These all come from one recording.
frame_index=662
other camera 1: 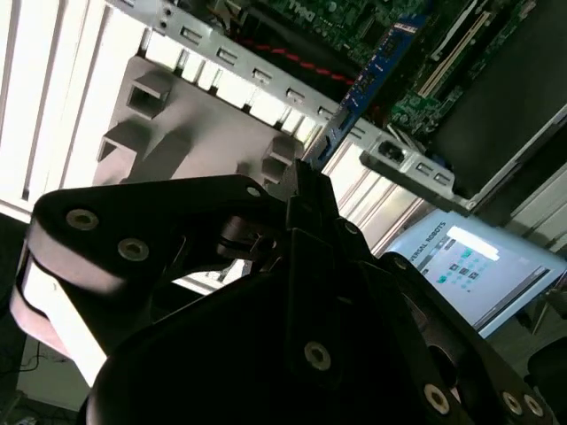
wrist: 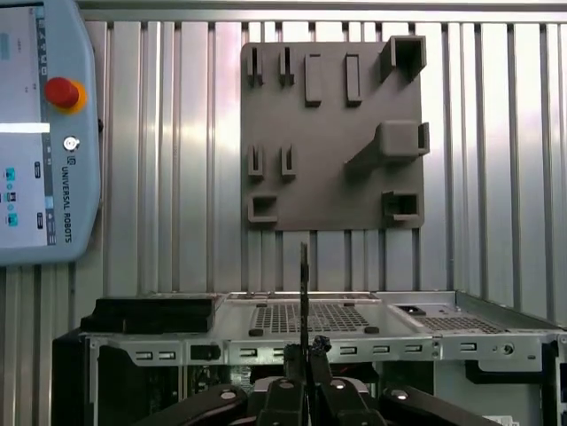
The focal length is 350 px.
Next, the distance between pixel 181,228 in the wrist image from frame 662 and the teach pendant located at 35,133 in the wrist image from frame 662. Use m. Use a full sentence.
The direct distance between pixel 181,228 in the wrist image from frame 662 and the teach pendant located at 35,133 in the wrist image from frame 662 works out to 0.18 metres.
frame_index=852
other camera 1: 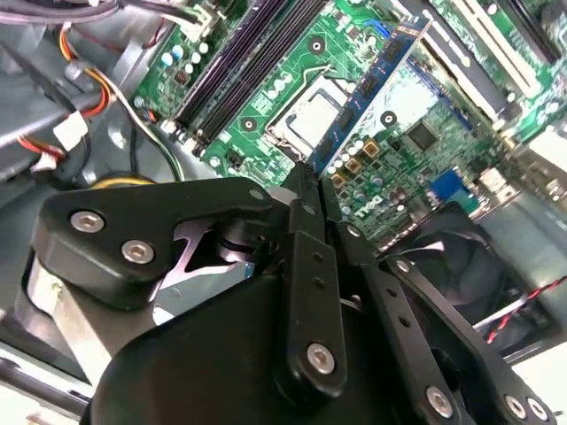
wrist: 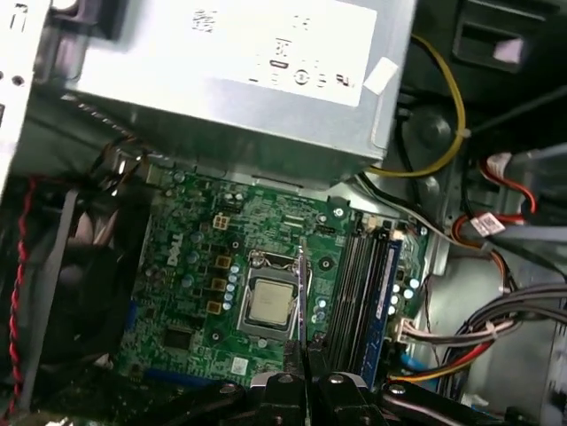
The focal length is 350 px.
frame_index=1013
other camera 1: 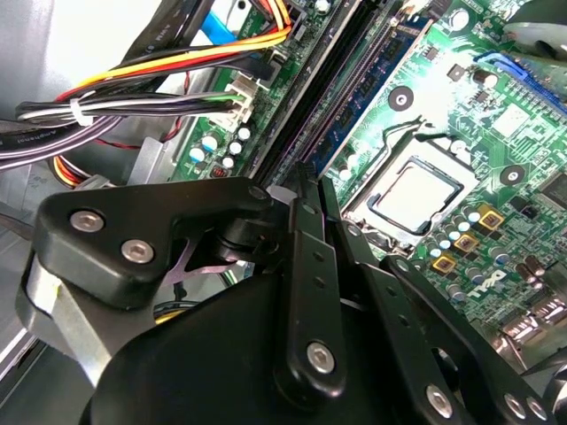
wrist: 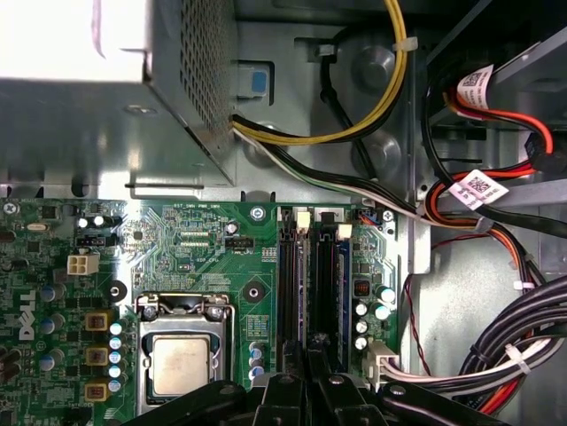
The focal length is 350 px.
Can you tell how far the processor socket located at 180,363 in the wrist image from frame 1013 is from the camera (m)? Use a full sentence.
Along the camera's viewing axis, the processor socket located at 180,363 in the wrist image from frame 1013 is 0.18 metres out.
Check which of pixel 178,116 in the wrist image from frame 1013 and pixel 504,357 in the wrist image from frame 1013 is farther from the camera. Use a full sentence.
Of pixel 178,116 in the wrist image from frame 1013 and pixel 504,357 in the wrist image from frame 1013, the more distant from the viewpoint is pixel 504,357 in the wrist image from frame 1013.
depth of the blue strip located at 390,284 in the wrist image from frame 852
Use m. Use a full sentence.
The z-distance from the camera to the blue strip located at 390,284 in the wrist image from frame 852 is 0.26 metres.
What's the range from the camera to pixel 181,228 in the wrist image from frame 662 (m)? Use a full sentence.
Pixel 181,228 in the wrist image from frame 662 has a depth from the camera of 0.40 metres.
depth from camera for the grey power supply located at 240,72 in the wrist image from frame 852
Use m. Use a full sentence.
The distance between the lens and the grey power supply located at 240,72 in the wrist image from frame 852 is 0.14 metres.
